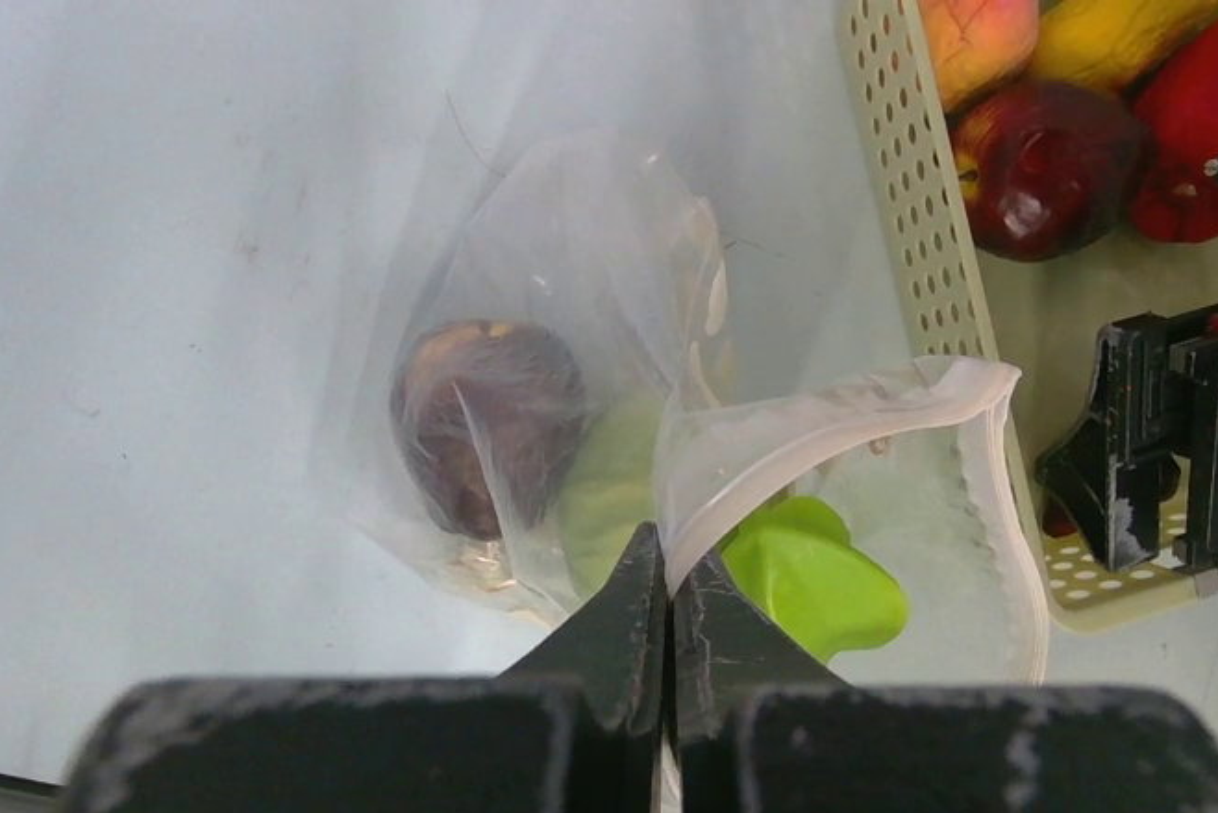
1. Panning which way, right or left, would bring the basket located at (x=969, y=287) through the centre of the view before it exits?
right
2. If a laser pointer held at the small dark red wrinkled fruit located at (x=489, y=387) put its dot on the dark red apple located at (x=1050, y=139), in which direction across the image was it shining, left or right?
right
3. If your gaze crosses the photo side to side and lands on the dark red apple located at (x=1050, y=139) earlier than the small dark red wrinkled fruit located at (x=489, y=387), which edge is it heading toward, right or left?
left
